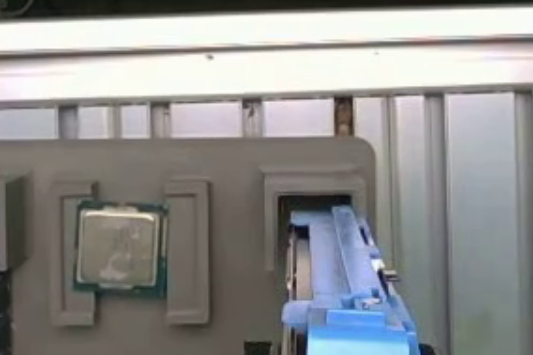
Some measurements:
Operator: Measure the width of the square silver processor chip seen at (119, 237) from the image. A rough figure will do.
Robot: 3 centimetres
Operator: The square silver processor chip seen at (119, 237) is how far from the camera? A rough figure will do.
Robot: 30 centimetres
